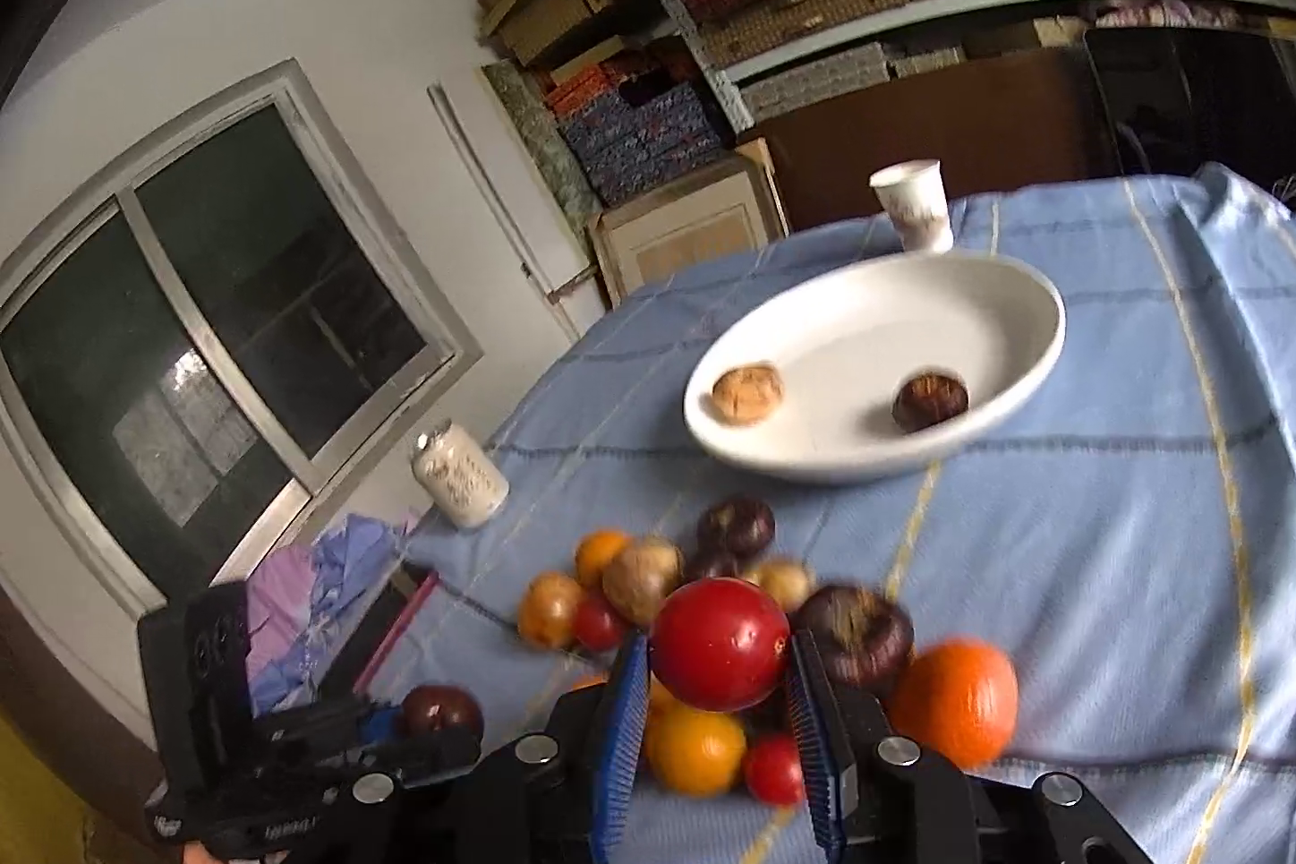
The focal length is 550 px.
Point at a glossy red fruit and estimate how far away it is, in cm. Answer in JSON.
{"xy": [718, 634], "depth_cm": 11.5}
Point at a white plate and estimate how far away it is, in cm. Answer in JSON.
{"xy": [848, 335], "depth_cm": 39.8}
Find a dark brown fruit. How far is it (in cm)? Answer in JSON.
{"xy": [932, 396], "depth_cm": 26.4}
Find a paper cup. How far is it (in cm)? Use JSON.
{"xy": [907, 190], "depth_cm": 42.6}
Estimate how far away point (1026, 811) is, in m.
0.07
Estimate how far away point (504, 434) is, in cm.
59.2
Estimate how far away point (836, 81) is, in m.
1.03
